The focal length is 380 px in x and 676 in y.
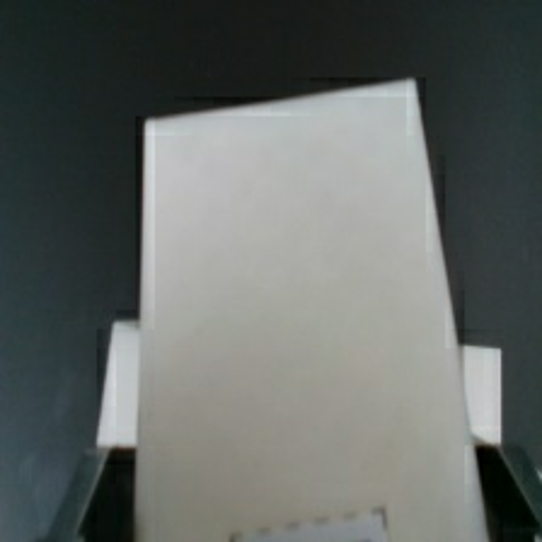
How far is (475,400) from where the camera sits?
0.698 feet

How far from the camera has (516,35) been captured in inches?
9.83

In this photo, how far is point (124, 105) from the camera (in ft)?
0.83

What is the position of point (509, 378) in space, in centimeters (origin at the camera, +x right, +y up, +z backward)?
(14.5, -3.9, -23.7)

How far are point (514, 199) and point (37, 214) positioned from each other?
305 mm

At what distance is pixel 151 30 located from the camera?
255mm

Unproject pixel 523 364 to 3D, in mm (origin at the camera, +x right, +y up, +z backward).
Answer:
(154, -34, -237)

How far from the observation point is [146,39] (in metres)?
0.25

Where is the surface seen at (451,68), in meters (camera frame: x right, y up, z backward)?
(0.115, 0.072, -0.249)

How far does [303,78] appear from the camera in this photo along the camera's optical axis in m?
0.25

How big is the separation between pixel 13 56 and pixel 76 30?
1.71 inches

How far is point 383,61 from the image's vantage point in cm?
25.1

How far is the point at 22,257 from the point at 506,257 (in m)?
0.31

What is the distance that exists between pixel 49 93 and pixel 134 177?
0.07 metres

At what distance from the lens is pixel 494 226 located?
24.3 cm

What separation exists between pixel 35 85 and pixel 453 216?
277 mm

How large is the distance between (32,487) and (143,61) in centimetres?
16.7

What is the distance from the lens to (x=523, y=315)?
0.24 metres
